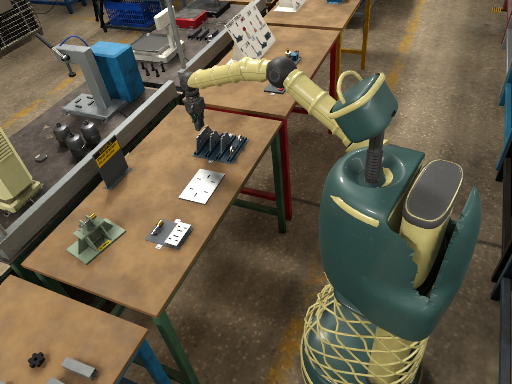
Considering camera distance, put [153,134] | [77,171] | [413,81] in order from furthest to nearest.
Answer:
[413,81], [153,134], [77,171]

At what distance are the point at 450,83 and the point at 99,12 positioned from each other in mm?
4398

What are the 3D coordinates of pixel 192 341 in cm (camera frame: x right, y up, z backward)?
(-34.5, -81.3, -224.6)

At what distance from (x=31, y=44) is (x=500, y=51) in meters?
5.711

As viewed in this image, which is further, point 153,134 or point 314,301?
point 314,301

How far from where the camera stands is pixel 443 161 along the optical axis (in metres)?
1.200

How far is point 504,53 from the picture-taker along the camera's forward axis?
4.155 meters

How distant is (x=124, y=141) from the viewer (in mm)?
2133

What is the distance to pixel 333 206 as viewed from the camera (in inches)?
47.25

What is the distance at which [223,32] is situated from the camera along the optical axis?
285.6 centimetres

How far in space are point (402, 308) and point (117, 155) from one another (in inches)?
54.32

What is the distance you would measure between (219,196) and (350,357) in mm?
943

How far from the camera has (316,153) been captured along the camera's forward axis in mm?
3304

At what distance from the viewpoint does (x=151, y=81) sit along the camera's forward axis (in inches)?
103.61

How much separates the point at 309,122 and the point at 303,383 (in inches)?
88.03

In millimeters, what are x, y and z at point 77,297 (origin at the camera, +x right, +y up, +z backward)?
(-978, -578, -2263)

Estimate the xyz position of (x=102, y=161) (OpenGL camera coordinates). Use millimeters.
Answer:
(-680, 135, -1831)

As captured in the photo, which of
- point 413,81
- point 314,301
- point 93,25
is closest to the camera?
point 314,301

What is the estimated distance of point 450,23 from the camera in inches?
187.89

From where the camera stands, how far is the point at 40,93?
4521 mm

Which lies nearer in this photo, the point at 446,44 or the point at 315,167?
the point at 315,167

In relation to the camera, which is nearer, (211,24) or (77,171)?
(77,171)

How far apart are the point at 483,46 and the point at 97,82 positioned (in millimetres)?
3933
